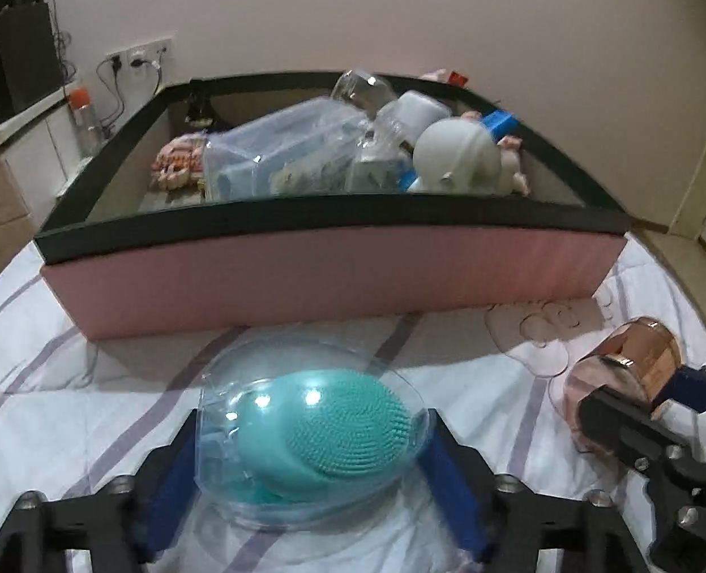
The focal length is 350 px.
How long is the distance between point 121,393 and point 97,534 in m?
0.074

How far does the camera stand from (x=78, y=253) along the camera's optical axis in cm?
9.3

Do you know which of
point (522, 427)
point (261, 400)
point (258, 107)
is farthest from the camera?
point (258, 107)

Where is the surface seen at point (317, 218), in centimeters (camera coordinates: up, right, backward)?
(2.1, -1.1, -10.8)

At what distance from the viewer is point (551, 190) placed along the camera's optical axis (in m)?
0.198

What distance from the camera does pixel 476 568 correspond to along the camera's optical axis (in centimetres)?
7.8

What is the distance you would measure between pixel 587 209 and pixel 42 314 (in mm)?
267

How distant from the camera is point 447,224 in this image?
12.0 cm

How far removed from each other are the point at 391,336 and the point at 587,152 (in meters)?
1.971

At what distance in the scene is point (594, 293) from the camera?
0.560 ft

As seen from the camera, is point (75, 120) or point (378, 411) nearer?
point (378, 411)

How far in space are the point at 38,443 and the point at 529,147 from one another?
323mm

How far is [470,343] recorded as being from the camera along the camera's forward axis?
0.142 m

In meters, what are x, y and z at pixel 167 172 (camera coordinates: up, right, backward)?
(0.076, -0.115, -0.192)

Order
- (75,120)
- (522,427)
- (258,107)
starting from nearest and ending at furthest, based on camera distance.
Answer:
(522,427) → (258,107) → (75,120)

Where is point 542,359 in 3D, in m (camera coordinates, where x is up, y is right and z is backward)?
(-0.030, 0.086, -0.139)

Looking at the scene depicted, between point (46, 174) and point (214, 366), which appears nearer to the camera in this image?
point (214, 366)

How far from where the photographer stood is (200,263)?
4.30 inches

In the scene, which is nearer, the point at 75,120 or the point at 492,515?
the point at 492,515

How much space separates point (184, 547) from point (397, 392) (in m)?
0.090

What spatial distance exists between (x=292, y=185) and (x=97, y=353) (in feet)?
0.361

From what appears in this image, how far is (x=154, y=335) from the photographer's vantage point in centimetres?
12.8

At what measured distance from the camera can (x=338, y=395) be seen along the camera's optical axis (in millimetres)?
92
